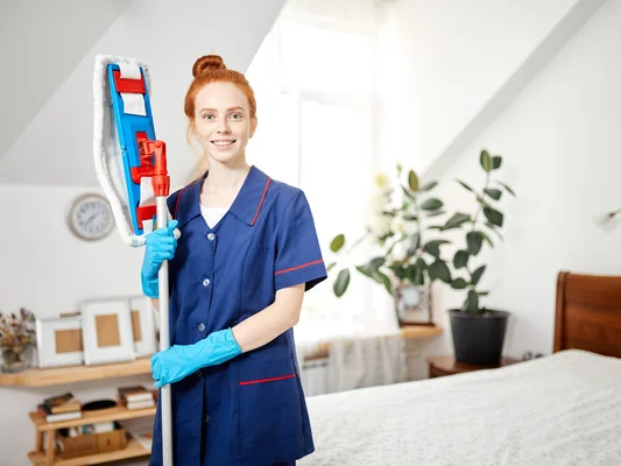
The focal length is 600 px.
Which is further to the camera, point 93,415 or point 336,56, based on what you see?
point 336,56

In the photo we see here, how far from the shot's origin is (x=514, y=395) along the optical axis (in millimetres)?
2025

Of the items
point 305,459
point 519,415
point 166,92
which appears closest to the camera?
point 305,459

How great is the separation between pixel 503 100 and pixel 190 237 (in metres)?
2.33

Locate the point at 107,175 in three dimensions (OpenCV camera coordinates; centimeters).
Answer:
(-40, -11, 118)

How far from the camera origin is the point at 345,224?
356 cm

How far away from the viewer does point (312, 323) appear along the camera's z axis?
3453 mm

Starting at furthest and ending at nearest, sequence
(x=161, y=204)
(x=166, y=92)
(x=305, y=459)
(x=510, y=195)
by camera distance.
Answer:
(x=510, y=195), (x=166, y=92), (x=305, y=459), (x=161, y=204)

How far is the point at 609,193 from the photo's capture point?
2.60m

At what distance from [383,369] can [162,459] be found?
2.28 m

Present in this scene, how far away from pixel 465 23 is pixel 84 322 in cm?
244

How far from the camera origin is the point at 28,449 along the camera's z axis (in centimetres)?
260

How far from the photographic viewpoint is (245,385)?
1.13 meters

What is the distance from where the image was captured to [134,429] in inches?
112

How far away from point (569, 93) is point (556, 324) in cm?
107

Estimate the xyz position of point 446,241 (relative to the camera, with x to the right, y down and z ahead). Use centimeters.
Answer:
(67, 4, 296)

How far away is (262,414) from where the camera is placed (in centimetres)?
112

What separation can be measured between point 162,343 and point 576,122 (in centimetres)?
231

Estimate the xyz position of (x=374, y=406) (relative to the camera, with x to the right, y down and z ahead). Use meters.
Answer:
(0.21, 0.57, 1.95)

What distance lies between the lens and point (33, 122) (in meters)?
2.36

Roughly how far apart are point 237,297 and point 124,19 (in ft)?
4.62

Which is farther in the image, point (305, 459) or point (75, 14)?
point (75, 14)

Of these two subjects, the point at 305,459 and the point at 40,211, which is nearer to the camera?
the point at 305,459
